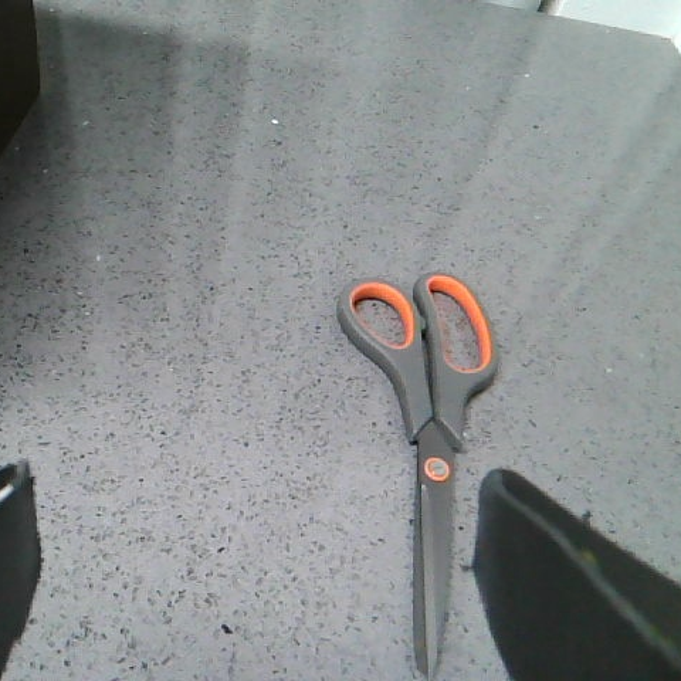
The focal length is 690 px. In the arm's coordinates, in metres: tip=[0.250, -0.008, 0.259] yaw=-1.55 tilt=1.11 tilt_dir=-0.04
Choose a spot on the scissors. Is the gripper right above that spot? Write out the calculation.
Scissors: pixel (432, 386)
Spot straight below the gripper: below the image
Offset right in the image ≈ 0.093 m
Offset up in the image ≈ 0.139 m
Image right, in the arm's axes = (cos(yaw), sin(yaw)) = (cos(-1.55), sin(-1.55)) = (0.021, -1.000)
Image up, in the arm's axes = (-sin(yaw), cos(yaw)) = (1.000, 0.021)
Move = offset right × image right + offset up × image up = 0.093 × (0.021, -1.000) + 0.139 × (1.000, 0.021) = (0.141, -0.090) m
Target = tip + move = (0.250, -0.008) + (0.141, -0.090) = (0.391, -0.098) m
Distance to move = √(0.141² + (-0.090)²) = 0.167 m
Lined up (within 0.02 m)? 0.167 ≥ 0.02, so no
